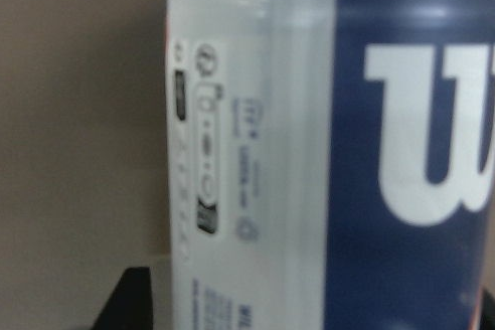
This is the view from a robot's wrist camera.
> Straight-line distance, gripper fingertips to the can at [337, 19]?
108 millimeters
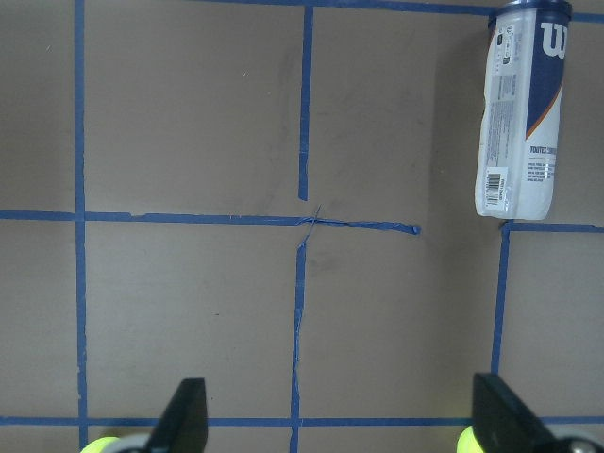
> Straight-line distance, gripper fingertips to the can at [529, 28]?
410 millimeters
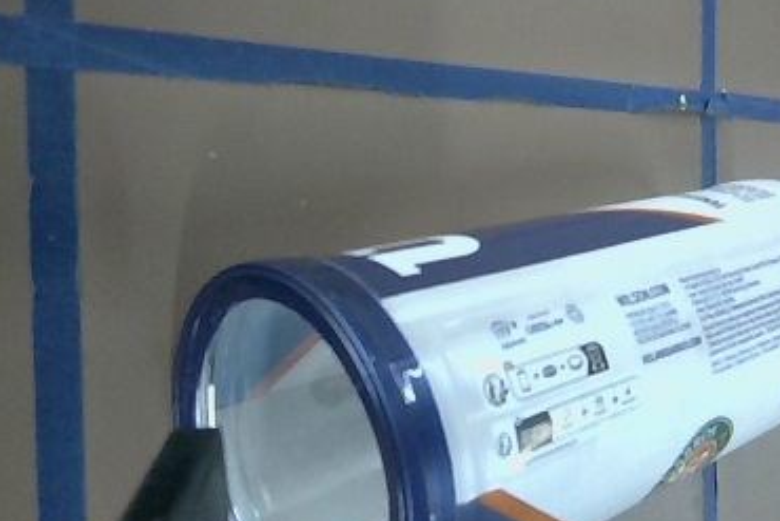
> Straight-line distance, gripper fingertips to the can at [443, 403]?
19 millimeters
